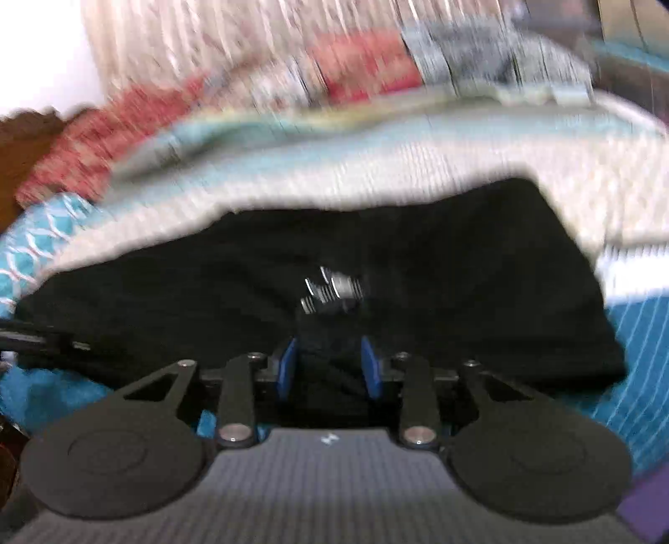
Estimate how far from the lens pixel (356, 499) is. 39mm.
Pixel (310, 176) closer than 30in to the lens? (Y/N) Y.
